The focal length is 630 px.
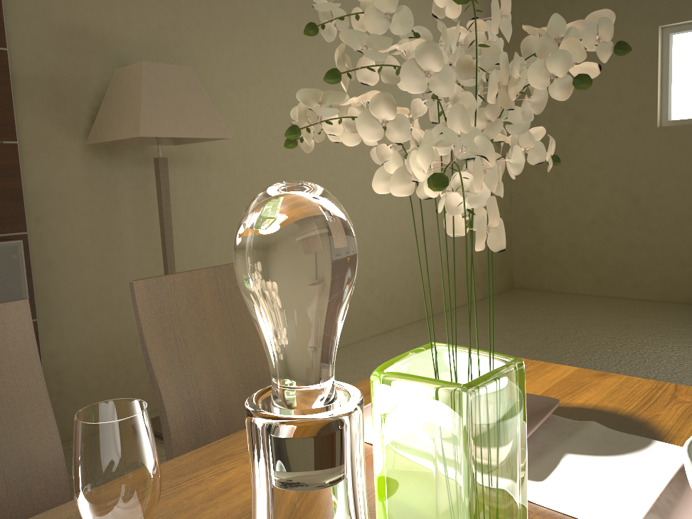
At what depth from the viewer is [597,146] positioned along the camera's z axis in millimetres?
5815

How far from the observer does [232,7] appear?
3.71 metres

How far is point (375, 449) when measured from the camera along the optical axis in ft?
2.02

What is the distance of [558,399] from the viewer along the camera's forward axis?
42.6 inches

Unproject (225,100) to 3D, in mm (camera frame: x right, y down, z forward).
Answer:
(-707, -935, 3708)

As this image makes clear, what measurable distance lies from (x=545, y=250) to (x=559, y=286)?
1.23ft

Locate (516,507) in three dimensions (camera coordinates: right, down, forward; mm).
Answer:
(166, 242, 614)

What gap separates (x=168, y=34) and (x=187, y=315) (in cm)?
240

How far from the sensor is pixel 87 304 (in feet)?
10.3

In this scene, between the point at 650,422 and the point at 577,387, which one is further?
the point at 577,387

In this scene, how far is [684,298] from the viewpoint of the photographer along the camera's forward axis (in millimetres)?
5486

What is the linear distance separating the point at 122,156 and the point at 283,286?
3.25m

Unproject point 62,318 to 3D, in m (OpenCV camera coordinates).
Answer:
(-1.37, 0.29, 3.05)

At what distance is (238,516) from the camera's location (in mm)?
825

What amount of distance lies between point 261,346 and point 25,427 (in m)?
0.60

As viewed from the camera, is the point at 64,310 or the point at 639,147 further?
the point at 639,147

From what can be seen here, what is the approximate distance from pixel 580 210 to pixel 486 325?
175cm

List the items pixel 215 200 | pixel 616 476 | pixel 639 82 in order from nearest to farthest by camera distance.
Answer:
pixel 616 476 → pixel 215 200 → pixel 639 82

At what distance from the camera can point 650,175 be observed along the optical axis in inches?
218

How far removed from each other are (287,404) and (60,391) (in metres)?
3.17

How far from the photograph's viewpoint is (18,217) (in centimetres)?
284

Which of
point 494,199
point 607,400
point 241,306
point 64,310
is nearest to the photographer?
point 494,199

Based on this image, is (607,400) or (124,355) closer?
(607,400)
